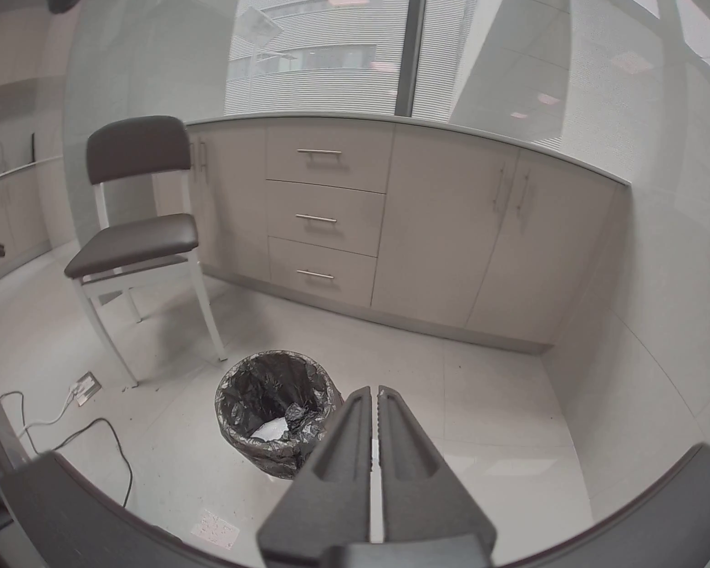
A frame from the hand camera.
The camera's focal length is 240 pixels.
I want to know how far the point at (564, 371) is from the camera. Its depth is about 679 mm.
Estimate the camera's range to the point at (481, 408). The depth is 677 mm.
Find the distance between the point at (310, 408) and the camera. Looks like 494 mm.
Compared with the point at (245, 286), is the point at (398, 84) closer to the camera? Yes
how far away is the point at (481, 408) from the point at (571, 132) My estimate is 1301 mm.
